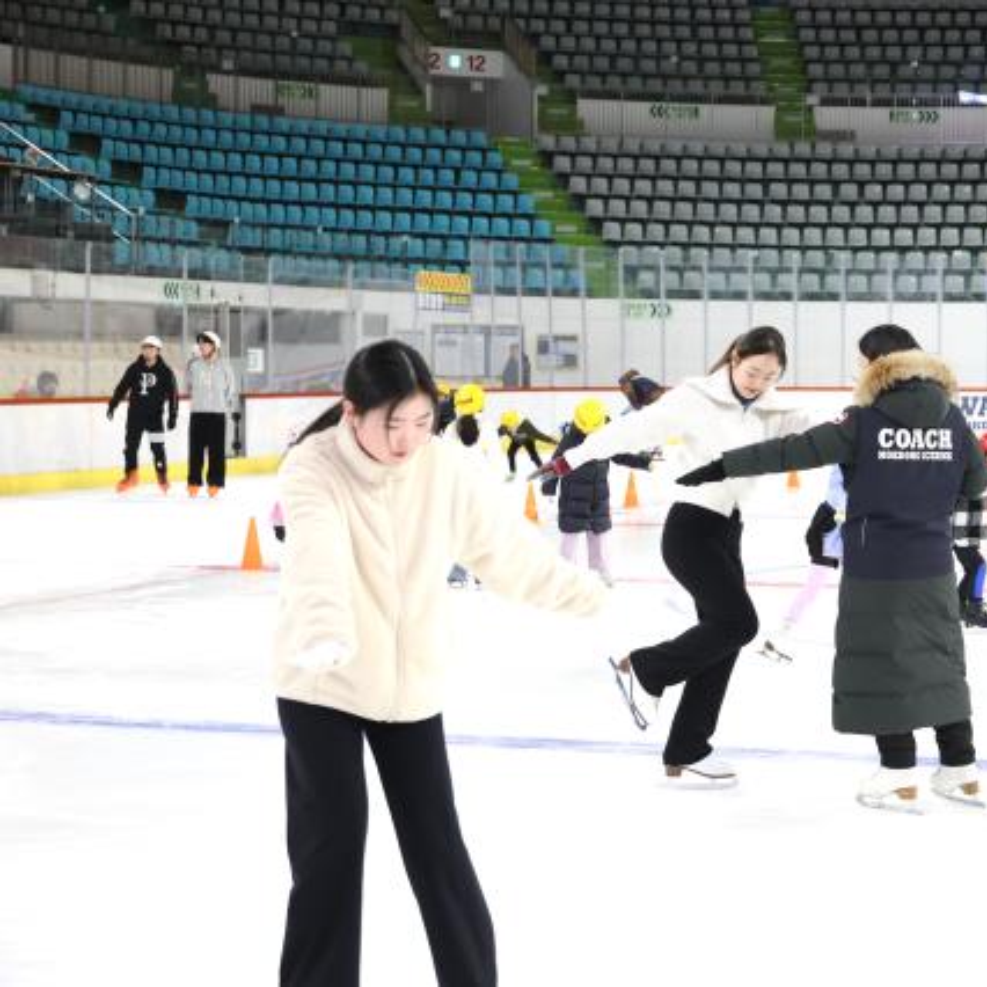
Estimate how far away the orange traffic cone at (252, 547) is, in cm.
1392.2
